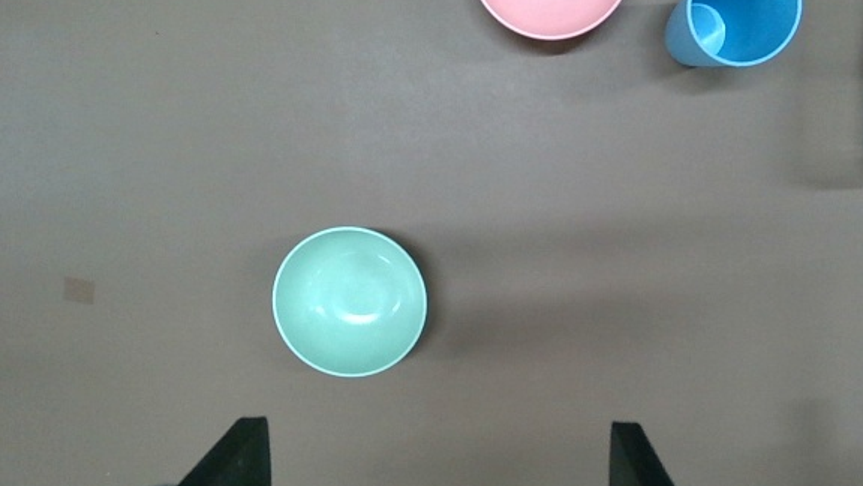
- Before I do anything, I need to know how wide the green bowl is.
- 13.8 centimetres.
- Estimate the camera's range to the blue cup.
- 49.3 centimetres.
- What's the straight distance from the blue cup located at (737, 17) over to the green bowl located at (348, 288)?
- 42.7 centimetres.
